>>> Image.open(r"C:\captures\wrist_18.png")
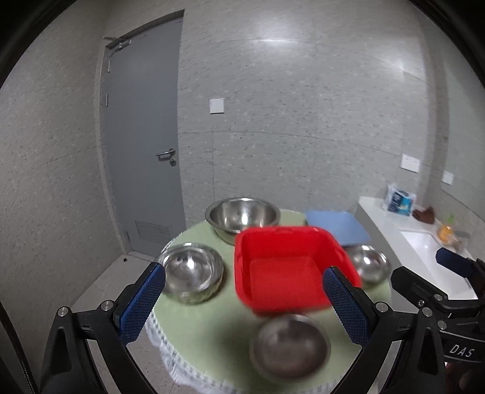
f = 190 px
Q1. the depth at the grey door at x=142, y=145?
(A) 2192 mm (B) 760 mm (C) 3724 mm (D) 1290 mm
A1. D

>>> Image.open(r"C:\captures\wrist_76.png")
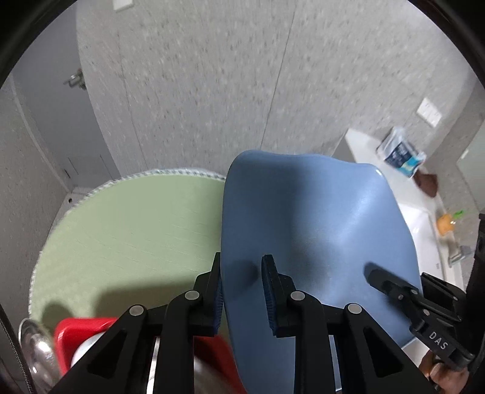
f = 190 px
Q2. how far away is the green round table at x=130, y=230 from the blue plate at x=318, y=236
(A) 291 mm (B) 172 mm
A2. A

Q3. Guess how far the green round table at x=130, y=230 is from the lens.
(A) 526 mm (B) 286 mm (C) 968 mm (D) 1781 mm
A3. B

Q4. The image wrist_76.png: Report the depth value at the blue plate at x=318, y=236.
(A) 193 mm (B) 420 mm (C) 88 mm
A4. A

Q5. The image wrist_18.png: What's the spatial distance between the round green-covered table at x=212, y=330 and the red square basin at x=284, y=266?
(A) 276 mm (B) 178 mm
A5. A

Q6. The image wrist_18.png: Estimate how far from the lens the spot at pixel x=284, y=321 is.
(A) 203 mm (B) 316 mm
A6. B

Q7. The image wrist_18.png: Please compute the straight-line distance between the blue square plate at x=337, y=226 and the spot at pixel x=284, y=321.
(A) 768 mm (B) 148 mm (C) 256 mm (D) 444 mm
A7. D

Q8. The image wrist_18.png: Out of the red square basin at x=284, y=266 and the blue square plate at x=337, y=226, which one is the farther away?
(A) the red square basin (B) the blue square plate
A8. B

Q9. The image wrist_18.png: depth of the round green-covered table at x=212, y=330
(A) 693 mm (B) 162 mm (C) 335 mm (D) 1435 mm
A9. C

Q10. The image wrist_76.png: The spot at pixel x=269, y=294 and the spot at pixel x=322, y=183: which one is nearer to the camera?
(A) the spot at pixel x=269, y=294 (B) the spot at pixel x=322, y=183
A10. A

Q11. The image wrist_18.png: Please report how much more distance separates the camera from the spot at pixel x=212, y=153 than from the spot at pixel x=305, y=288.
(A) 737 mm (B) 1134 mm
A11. A

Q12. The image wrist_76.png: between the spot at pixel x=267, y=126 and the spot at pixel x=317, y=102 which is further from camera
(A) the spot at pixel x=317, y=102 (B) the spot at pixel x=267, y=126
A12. B

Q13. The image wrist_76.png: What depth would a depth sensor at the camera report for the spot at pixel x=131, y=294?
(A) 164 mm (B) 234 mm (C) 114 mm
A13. B

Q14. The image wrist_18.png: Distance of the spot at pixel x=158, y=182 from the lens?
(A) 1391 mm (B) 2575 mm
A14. A

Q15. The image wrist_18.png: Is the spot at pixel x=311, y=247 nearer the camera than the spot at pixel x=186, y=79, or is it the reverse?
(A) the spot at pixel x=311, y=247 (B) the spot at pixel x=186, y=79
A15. A

